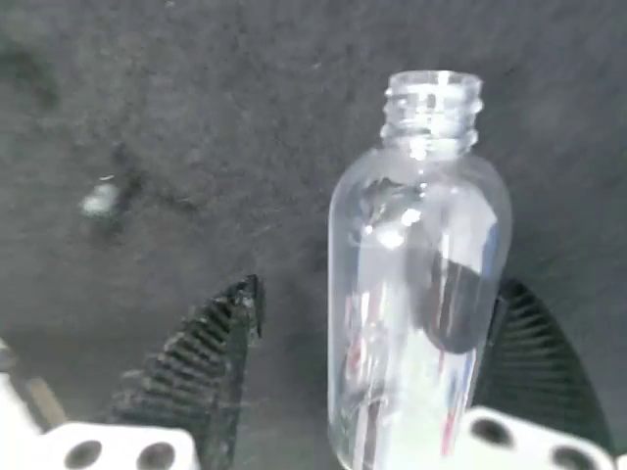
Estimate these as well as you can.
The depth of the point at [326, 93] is 0.11 m.
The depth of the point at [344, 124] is 0.12 m.
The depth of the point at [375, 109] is 0.11 m.
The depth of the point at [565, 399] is 0.08 m.
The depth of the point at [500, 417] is 0.08 m.
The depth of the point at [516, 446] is 0.07 m.
